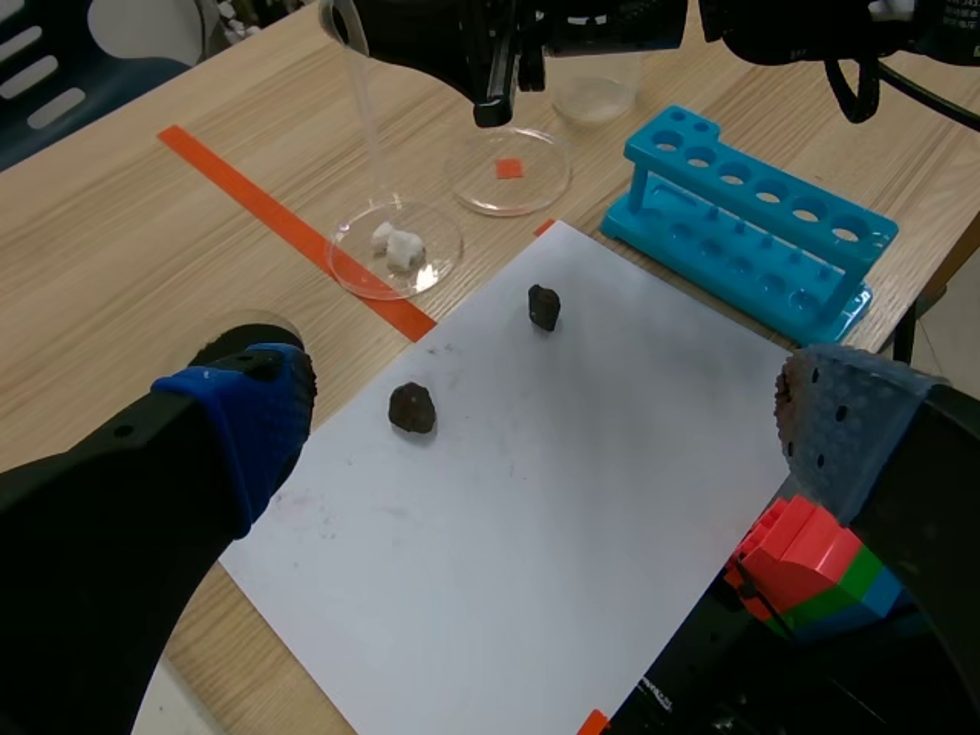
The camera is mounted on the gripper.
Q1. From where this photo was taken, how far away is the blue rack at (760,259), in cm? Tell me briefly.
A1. The blue rack at (760,259) sits about 37.1 cm away.

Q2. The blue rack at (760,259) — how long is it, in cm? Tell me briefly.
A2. About 16.1 cm, I think.

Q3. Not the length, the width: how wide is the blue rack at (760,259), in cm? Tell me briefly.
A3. Approximately 7.8 cm.

